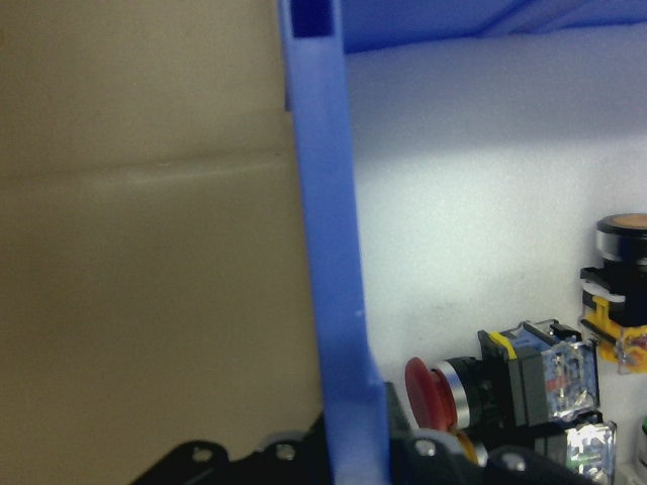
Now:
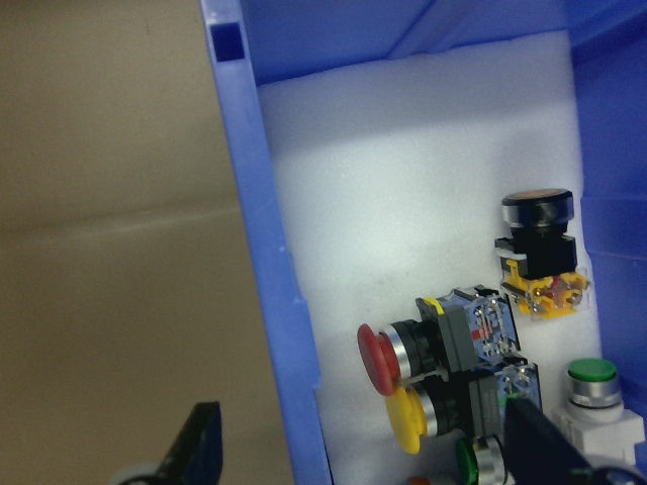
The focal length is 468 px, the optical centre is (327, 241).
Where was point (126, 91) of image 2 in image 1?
[150, 32]
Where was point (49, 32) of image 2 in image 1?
out of view
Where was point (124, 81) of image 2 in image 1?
[148, 21]
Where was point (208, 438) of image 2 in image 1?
on the gripper
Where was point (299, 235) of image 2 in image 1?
hidden
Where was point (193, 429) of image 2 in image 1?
on the gripper
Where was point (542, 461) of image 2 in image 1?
on the gripper
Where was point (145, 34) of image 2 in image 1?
out of view
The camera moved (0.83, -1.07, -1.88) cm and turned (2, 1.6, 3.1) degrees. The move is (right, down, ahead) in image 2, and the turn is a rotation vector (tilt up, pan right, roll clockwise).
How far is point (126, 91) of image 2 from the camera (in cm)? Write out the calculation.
Same point in image 1: (150, 32)
Lens distortion: small
Without the rotation = (150, 32) rotated by (-2, -1.6, -3.1) degrees = (127, 59)
Shift in y = 59 - 91 = -32 px
Pixels from centre = 59 - 241 = -182 px
Depth = (focal length * move down - pixels from centre * move ahead) / shift = (468 * (-1.07) - (-182) * (-1.88)) / (-32) = (-500.76 - 342.16) / (-32) = -842.92 / (-32) = 26.3 cm
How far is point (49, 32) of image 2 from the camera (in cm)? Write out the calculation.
Same point in image 1: out of view, so can't triangulate
Depth by eye ≈ 25.0 cm
